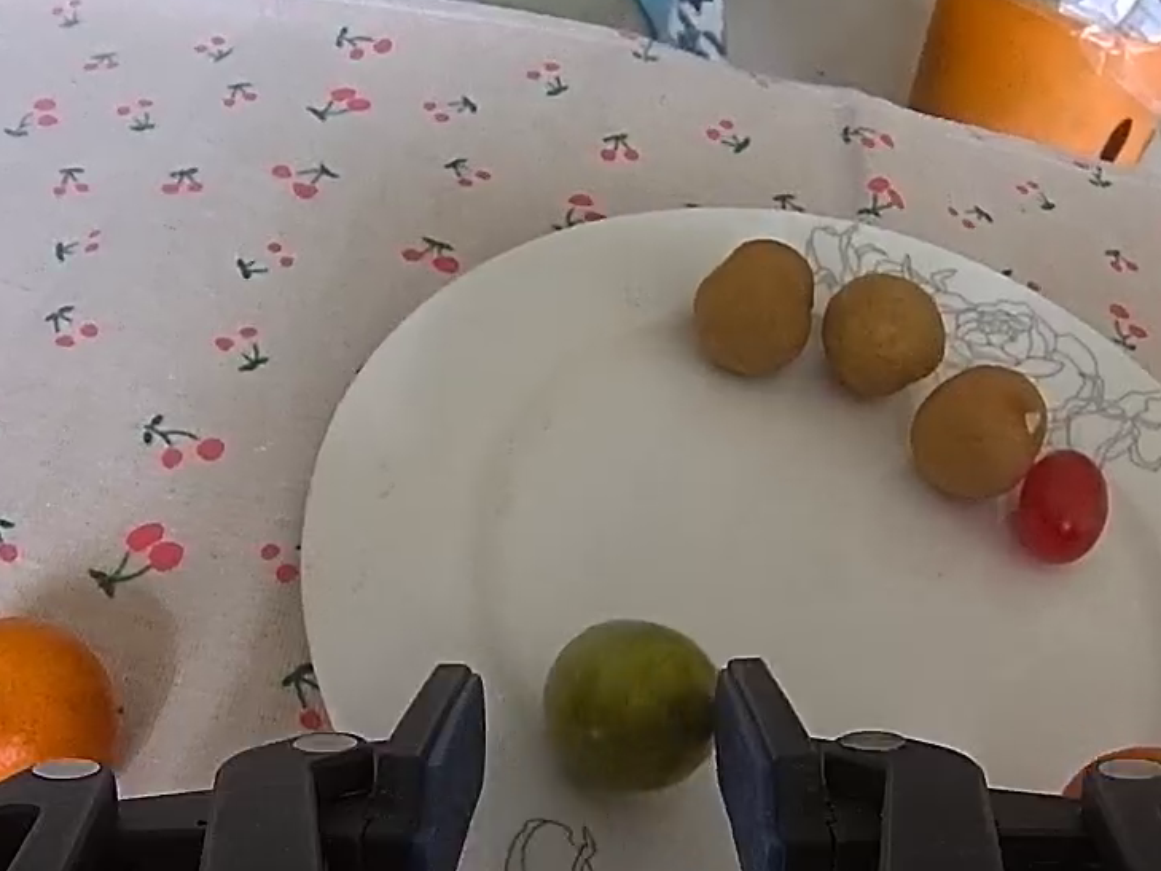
[request] Width of the brown fruit @ (752,306) please.
[reply] 0.026 metres
[request] Pick the farther one: the orange waste bin or the white plate.
[reply] The orange waste bin
[request] How much distance separates the camera from the brown fruit @ (752,306)?
[reply] 0.250 metres
